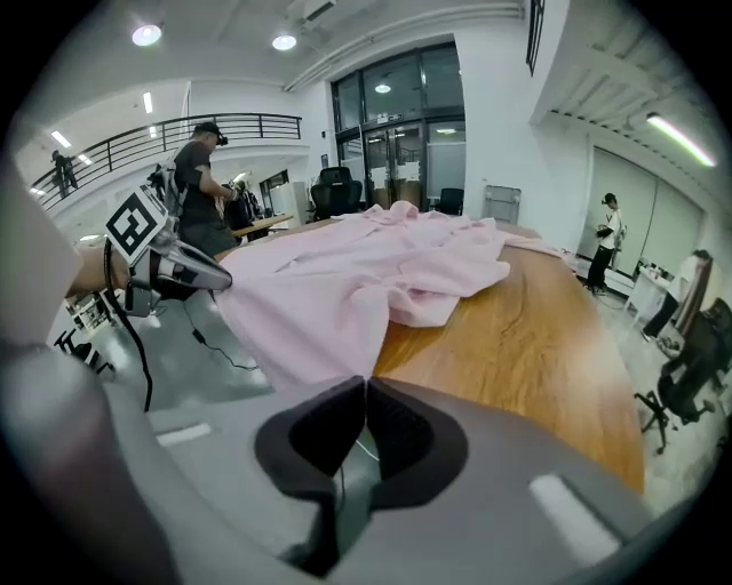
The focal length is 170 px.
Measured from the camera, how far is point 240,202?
128.0 centimetres

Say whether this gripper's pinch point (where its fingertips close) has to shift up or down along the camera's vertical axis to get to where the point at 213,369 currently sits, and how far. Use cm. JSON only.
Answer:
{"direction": "down", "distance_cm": 51.5}

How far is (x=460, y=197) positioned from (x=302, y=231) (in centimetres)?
364.6

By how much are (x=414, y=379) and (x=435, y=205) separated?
14.251ft

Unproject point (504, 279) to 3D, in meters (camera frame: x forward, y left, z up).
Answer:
(0.237, -0.224, 0.022)

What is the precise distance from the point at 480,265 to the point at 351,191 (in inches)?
67.02

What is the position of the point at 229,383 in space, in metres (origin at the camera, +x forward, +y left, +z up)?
(0.882, 0.915, -0.603)

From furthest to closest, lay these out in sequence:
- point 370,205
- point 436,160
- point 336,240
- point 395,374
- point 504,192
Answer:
point 370,205
point 436,160
point 504,192
point 336,240
point 395,374

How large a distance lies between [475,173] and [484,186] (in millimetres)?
314

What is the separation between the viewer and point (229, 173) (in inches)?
153.67

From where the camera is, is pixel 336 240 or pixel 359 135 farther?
pixel 359 135

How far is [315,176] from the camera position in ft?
15.495

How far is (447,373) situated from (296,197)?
6373 millimetres

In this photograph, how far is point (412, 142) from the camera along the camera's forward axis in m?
3.110

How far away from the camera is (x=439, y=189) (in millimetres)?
3375

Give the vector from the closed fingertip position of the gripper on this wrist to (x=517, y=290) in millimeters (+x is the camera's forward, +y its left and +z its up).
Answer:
(102, -230, 56)

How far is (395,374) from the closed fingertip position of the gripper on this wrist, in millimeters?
39

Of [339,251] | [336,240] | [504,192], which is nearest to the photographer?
[339,251]

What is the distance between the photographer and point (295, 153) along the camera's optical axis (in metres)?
4.106

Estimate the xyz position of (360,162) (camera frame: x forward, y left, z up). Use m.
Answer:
(4.062, 0.178, 3.560)

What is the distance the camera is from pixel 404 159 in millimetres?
3426

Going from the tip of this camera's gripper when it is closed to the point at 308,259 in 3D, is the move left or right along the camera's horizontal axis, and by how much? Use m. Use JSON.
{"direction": "left", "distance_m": 0.113}

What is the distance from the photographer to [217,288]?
20.4 cm

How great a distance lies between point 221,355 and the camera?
1.053m

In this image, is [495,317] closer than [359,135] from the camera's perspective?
Yes

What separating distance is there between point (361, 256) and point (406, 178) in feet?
14.334
